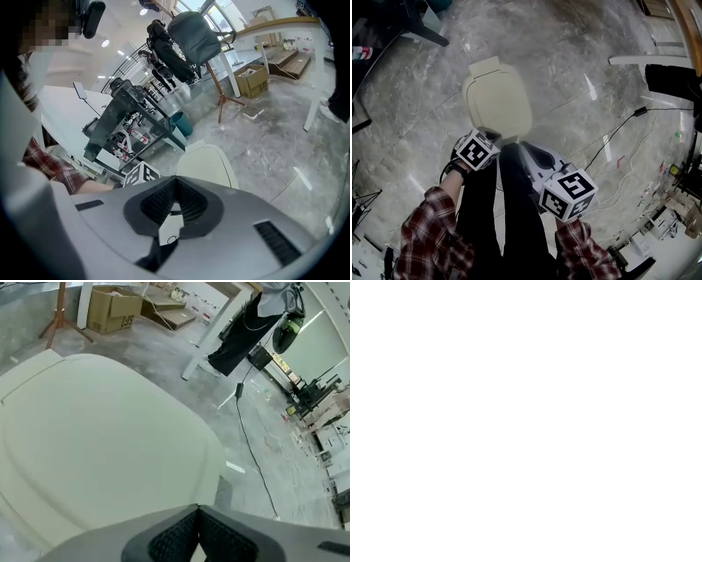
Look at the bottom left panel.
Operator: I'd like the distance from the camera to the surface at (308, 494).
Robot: about 95.8 cm
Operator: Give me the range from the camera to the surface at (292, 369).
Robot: about 295.1 cm
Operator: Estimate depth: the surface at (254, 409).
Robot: about 132.8 cm
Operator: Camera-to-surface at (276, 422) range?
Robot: about 149.4 cm
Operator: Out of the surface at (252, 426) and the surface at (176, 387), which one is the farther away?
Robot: the surface at (252, 426)
